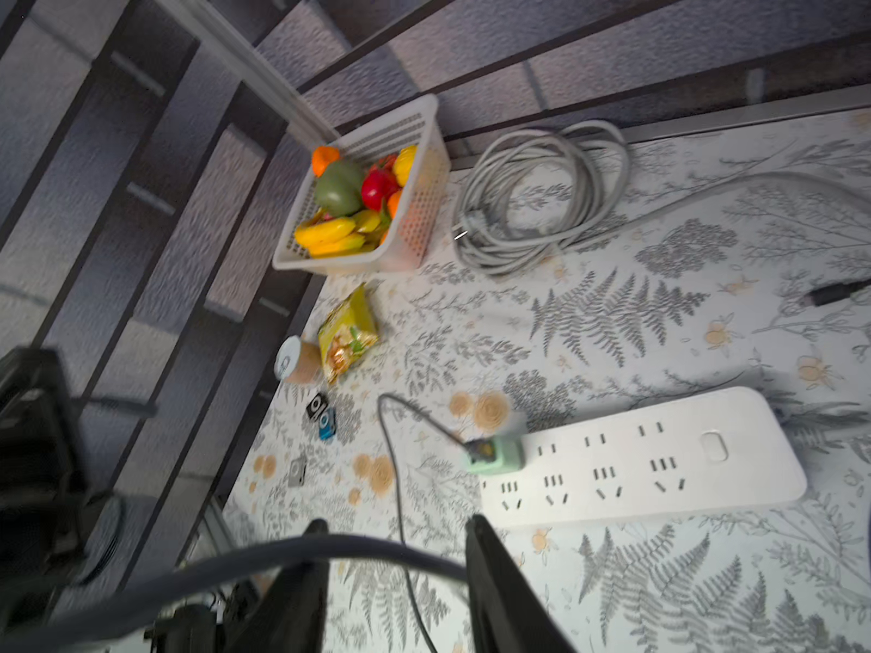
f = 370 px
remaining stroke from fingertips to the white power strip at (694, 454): 14 cm.
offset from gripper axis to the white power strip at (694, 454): Right by 22 cm; down by 11 cm.
